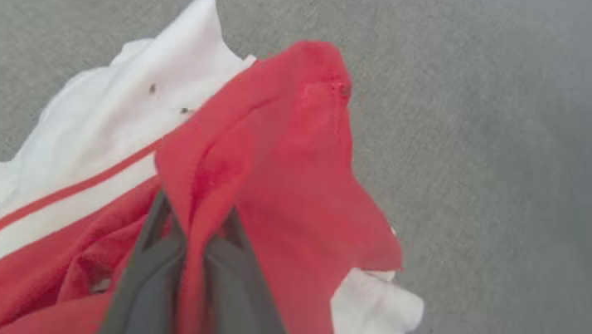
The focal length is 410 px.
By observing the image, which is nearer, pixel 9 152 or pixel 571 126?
pixel 9 152

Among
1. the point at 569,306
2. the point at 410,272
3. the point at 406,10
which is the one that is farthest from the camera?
the point at 406,10

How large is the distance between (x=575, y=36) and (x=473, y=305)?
0.24m

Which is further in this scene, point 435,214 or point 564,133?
point 564,133

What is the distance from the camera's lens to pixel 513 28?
0.33 metres

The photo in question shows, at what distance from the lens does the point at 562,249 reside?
0.27m

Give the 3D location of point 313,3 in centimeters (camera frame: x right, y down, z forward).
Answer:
(1.1, -10.9, 27.7)

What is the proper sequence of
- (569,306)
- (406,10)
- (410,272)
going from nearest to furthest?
(410,272)
(569,306)
(406,10)

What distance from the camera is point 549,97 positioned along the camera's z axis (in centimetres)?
31.0

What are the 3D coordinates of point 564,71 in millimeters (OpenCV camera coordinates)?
(189, -69, 326)

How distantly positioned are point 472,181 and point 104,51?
0.23 m

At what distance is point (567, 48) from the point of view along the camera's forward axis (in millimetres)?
338

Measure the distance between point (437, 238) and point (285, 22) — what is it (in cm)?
15.5

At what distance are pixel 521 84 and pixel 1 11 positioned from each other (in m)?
0.34

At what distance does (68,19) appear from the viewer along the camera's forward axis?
223 millimetres

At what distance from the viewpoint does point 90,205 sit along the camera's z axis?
0.484ft

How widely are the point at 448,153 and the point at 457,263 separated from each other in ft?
0.21

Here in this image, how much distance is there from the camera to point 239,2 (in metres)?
0.26

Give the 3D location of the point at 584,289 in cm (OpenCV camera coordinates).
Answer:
(16.2, 7.0, 26.4)

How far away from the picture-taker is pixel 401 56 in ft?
0.92

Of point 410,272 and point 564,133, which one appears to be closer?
point 410,272

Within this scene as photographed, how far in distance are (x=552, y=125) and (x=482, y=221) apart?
0.10 m

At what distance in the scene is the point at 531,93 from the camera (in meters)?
0.30
